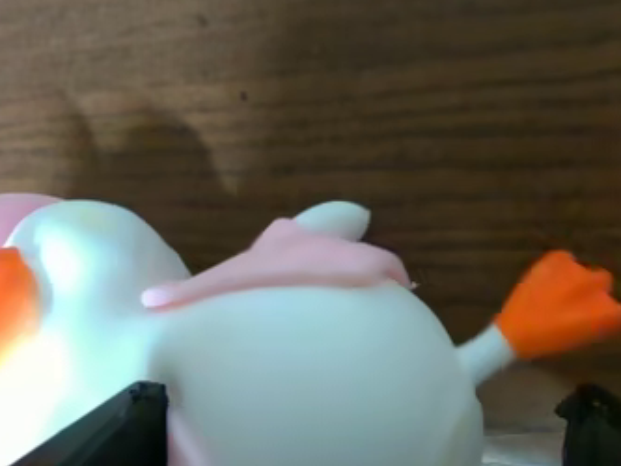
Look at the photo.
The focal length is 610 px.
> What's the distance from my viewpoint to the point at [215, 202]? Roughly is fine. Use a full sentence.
The depth of the point at [215, 202] is 130 millimetres.
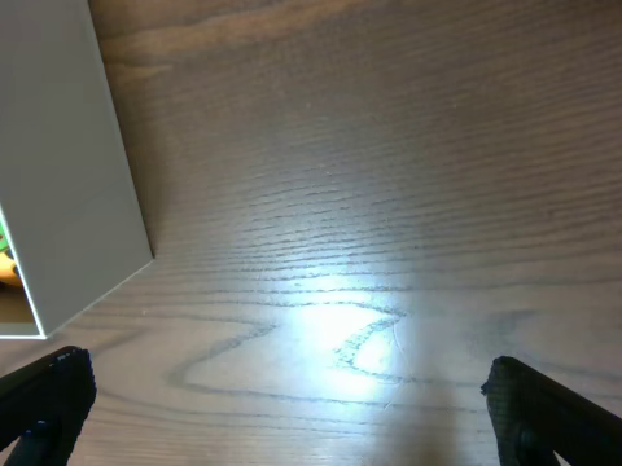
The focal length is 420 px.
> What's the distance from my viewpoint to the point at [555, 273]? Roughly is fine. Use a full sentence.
The depth of the point at [555, 273] is 246 millimetres.
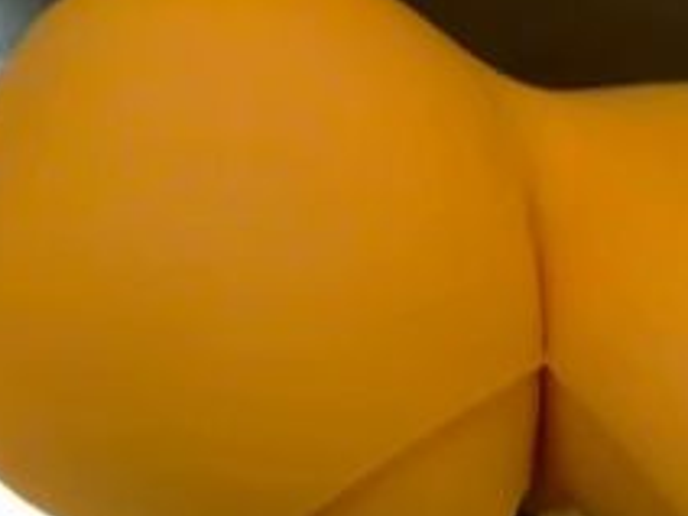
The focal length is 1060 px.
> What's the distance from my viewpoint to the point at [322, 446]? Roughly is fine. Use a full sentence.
The depth of the point at [322, 446] is 66 millimetres.
